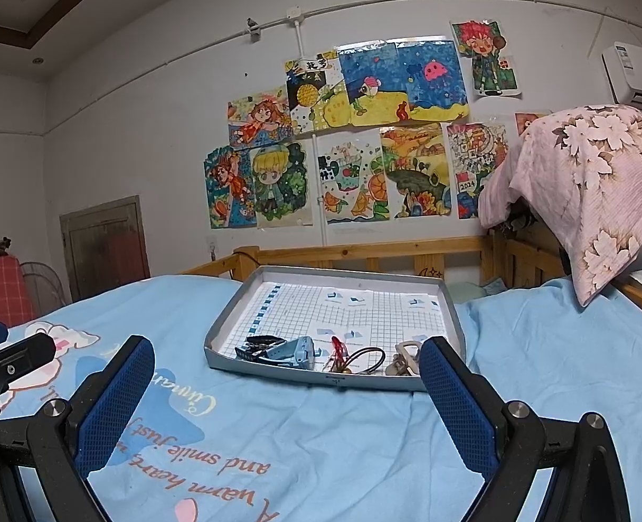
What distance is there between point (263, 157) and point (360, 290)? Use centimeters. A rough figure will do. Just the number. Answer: 96
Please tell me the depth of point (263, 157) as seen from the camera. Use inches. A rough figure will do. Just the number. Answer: 53
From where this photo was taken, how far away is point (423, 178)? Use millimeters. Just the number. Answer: 1209
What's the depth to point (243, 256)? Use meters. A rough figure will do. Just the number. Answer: 1.36
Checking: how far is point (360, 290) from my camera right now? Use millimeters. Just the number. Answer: 601
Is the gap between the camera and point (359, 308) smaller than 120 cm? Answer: yep
